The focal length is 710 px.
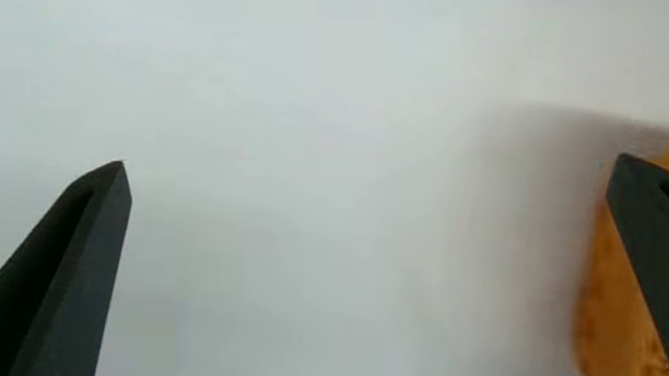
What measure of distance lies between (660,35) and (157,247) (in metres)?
0.30

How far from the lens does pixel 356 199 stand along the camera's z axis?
14.16 inches

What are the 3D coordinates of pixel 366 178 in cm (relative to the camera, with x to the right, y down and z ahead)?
(1.6, -0.4, 36.0)

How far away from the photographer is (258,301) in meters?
0.35

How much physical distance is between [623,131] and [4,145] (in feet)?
1.06

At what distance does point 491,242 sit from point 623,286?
0.232ft

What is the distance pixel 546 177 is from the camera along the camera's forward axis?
0.39 m

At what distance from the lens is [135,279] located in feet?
1.08

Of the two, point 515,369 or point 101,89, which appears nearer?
point 101,89

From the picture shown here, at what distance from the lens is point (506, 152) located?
0.38m

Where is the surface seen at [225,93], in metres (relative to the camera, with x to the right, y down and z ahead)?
(-0.052, -0.044, 0.336)

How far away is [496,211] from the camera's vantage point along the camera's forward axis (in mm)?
384

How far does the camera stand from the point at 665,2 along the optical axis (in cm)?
40.3

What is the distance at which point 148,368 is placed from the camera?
13.22 inches

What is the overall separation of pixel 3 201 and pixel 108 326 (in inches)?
2.91

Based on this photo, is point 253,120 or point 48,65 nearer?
point 48,65

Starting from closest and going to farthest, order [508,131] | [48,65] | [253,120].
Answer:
[48,65]
[253,120]
[508,131]

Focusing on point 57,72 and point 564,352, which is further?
point 564,352

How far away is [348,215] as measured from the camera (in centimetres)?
35.9

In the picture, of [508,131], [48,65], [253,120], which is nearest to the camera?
[48,65]

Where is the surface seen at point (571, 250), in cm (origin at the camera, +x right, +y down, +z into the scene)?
(13.4, 3.6, 40.0)

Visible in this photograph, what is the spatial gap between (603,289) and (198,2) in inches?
10.00

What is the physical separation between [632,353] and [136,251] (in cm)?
23.2
